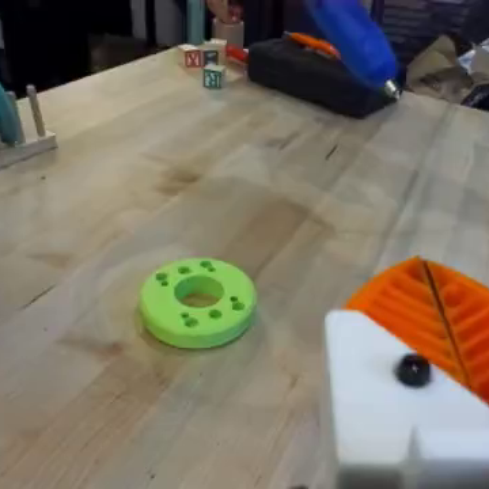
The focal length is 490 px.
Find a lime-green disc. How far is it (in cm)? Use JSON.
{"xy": [197, 294], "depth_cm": 40.7}
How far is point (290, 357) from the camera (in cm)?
37.0
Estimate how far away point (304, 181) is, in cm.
59.7
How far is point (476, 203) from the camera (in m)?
0.61
